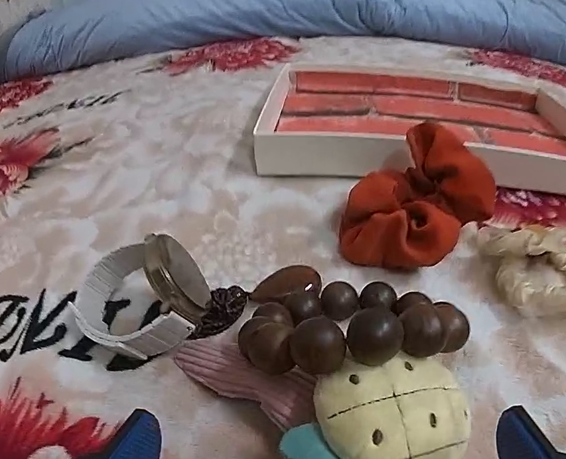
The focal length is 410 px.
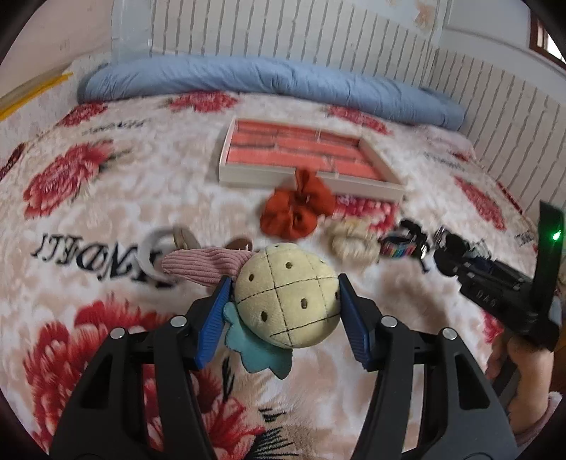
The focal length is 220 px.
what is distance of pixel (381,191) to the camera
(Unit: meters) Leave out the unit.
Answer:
0.356
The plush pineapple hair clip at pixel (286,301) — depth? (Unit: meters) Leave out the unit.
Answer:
0.093
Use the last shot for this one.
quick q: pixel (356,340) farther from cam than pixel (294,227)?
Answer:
no
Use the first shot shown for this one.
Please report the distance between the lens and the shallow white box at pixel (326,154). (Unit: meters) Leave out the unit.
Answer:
0.292
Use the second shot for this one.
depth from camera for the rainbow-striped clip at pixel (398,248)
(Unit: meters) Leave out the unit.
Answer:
0.269
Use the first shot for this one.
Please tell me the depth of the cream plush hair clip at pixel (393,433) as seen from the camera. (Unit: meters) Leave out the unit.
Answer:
0.114
